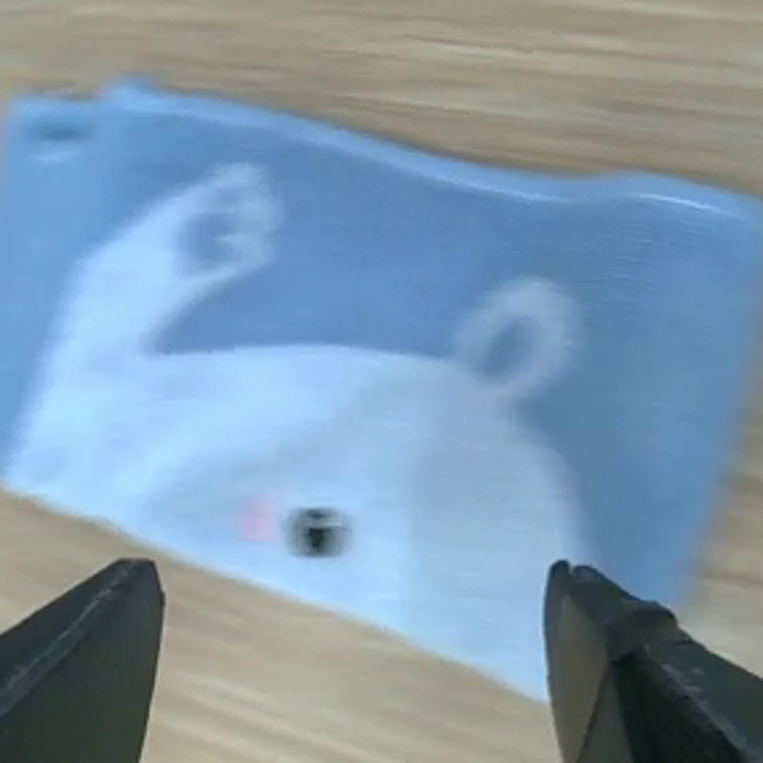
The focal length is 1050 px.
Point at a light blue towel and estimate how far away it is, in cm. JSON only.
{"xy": [366, 377], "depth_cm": 28.6}
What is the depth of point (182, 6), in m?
0.321
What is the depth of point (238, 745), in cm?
32.6
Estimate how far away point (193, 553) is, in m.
0.300
